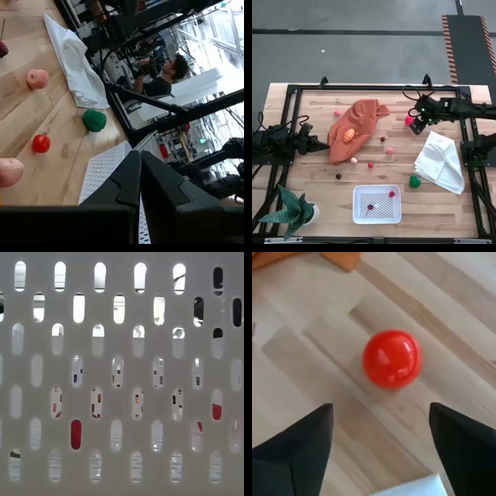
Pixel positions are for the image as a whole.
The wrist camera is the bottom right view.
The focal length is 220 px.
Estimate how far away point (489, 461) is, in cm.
6.3
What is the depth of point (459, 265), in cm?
23.7
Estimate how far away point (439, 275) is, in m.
0.24
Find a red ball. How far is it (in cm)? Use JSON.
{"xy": [392, 359], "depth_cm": 18.9}
